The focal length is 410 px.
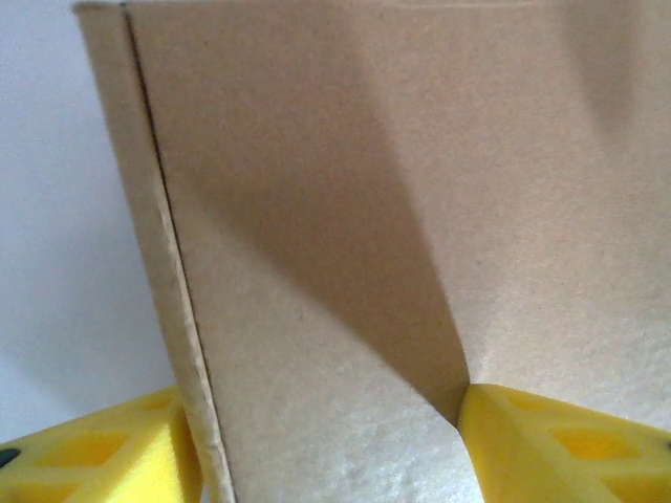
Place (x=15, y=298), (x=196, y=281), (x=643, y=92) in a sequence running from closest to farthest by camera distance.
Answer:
(x=196, y=281)
(x=643, y=92)
(x=15, y=298)

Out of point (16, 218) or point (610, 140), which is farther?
point (16, 218)

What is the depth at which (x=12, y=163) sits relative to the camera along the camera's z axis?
0.367ft

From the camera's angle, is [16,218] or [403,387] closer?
[403,387]

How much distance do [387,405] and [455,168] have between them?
0.046 m

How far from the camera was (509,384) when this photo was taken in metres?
0.090

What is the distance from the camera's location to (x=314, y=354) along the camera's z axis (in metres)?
0.071

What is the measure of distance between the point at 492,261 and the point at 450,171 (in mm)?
21

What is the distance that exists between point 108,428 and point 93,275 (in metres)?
0.063

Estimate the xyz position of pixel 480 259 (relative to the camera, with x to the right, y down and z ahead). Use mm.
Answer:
(28, 2, 78)

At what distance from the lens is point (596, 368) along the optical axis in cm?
9.8

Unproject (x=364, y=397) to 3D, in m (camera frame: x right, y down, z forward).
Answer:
(0.005, 0.027, 0.077)

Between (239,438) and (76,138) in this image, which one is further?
(76,138)

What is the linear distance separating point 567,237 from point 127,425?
0.092 metres

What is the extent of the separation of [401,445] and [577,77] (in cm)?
7.9

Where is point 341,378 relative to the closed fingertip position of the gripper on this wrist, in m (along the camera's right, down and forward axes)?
(-0.001, -0.012, -0.020)

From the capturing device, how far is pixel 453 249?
7.6cm

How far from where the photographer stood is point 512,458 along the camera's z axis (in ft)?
0.234

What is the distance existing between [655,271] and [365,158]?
0.081 m

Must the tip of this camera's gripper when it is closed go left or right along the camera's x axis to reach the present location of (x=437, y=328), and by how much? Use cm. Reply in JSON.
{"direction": "right", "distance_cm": 1.8}

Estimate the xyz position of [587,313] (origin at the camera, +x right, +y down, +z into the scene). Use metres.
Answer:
(0.057, 0.014, 0.092)

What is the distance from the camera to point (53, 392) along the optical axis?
116 mm

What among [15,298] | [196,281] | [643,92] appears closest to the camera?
[196,281]

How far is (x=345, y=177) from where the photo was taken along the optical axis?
2.56 inches

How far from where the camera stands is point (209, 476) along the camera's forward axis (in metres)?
0.071

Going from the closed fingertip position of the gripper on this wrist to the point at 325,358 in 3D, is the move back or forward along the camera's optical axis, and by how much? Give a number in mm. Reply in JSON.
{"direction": "back", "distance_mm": 22}

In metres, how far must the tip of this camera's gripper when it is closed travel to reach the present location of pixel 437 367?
0.025
